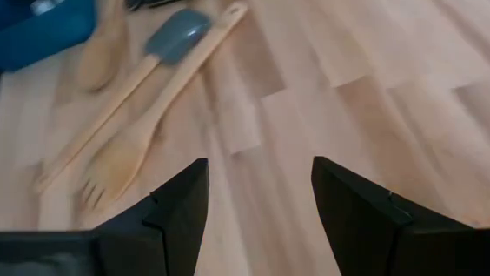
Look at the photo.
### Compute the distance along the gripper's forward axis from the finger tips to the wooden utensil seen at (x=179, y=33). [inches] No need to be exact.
11

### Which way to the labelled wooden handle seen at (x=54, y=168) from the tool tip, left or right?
left

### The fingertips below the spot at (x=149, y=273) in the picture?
no

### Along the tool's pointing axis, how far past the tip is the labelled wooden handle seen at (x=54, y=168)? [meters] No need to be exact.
0.20

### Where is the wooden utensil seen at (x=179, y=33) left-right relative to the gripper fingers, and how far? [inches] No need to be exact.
left: 4

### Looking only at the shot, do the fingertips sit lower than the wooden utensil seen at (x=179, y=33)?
yes

